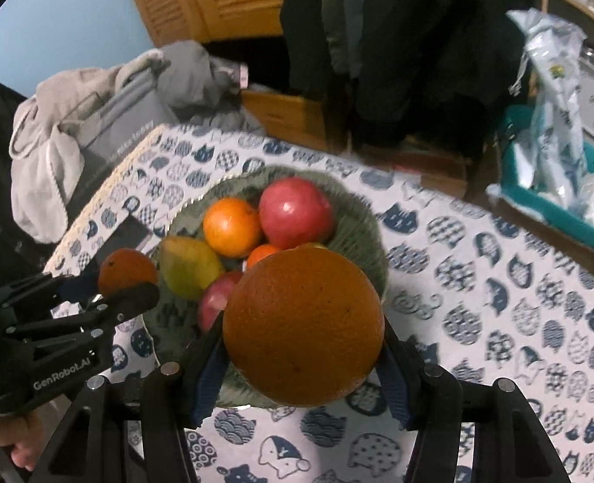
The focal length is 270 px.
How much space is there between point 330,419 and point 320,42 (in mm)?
590

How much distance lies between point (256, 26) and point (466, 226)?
68.7 centimetres

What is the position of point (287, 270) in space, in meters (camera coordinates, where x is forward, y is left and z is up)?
(0.088, 0.003, -0.010)

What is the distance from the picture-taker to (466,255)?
222 millimetres

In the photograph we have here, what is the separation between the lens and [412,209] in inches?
10.69

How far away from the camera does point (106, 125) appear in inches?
15.19

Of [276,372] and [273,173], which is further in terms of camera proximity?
[273,173]

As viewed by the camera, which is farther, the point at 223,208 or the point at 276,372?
the point at 223,208

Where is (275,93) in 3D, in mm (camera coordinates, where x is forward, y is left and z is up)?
(756, 69, 471)

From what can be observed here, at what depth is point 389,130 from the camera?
65.8cm

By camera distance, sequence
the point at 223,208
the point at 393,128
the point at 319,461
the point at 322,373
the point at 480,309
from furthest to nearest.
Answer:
1. the point at 393,128
2. the point at 223,208
3. the point at 480,309
4. the point at 319,461
5. the point at 322,373

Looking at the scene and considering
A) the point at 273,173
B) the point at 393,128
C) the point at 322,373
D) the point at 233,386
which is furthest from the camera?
the point at 393,128

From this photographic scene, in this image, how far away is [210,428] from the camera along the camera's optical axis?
0.646 ft

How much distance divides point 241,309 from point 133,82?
545mm

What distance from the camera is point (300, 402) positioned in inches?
3.30

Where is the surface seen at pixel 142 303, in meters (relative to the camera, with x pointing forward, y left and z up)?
(0.149, 0.100, -0.039)

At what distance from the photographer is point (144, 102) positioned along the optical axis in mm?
429

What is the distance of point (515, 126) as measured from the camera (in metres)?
0.347

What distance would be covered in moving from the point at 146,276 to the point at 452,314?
246 millimetres

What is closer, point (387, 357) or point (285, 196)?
point (387, 357)

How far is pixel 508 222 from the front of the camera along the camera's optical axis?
22.7 centimetres

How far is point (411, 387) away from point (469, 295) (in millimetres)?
185

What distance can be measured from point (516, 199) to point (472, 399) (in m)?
0.393
